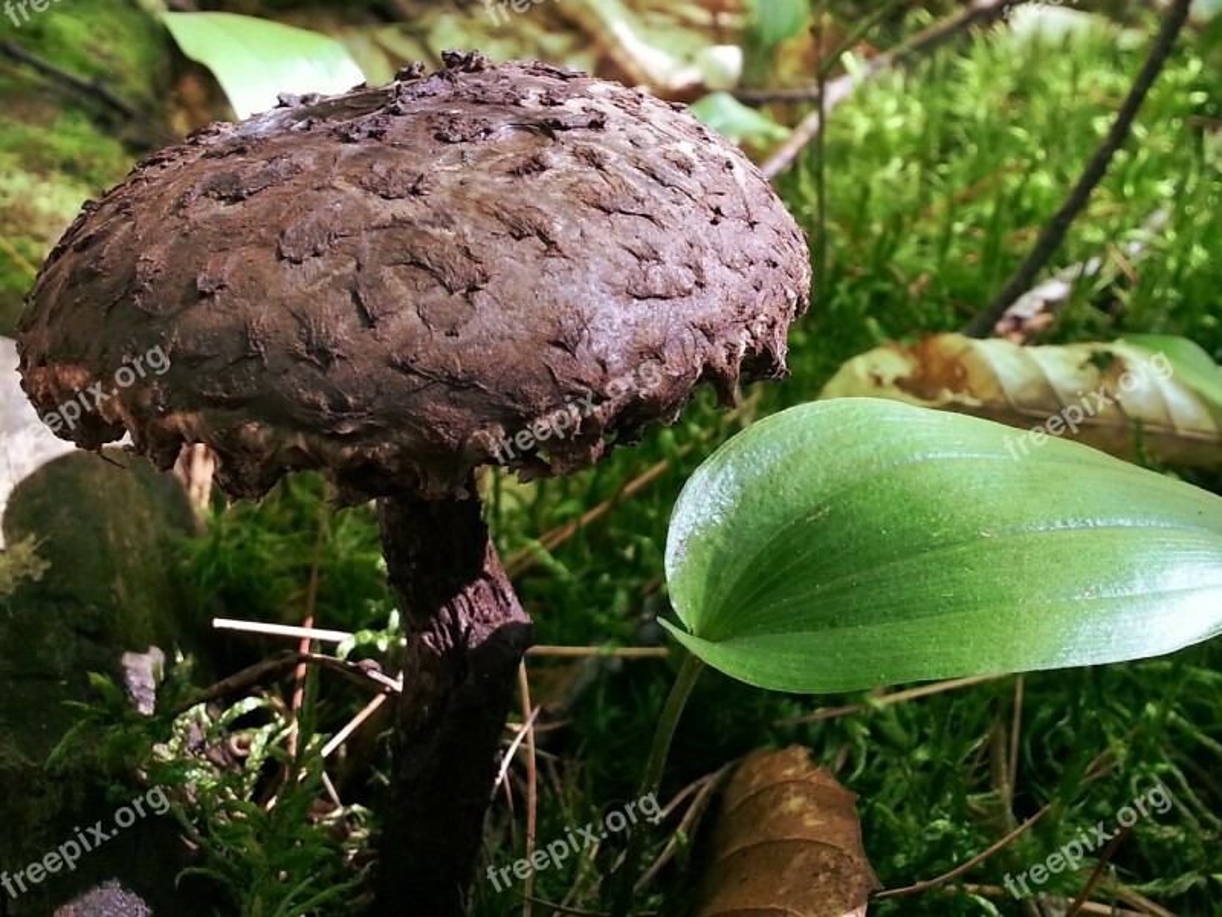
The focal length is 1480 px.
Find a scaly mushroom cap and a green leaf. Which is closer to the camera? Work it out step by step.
Scaly mushroom cap: at (417, 280), depth: about 15.3 cm
Green leaf: at (261, 57), depth: about 23.2 cm
Compare the depths: 15.3 < 23.2
Answer: scaly mushroom cap
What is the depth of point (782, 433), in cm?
17.1
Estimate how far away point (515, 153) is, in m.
0.166
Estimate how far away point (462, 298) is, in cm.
15.2
